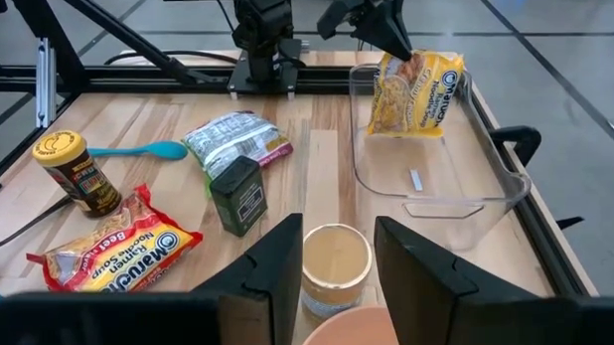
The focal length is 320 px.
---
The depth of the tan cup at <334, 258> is 25.4 centimetres.
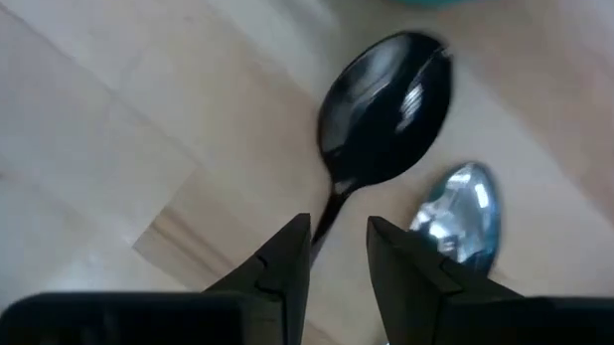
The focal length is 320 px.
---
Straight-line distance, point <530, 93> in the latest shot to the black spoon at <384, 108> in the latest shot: 5.6 centimetres.
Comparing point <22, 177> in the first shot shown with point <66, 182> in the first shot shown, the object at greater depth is point <22, 177> in the first shot shown.
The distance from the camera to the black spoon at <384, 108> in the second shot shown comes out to 10.6 centimetres.
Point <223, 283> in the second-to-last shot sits 6.1 centimetres from the camera.
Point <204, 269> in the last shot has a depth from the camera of 12.4 centimetres.
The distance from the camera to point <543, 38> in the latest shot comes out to 11.1 centimetres.
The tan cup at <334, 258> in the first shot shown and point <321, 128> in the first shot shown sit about 32.1 centimetres from each other.
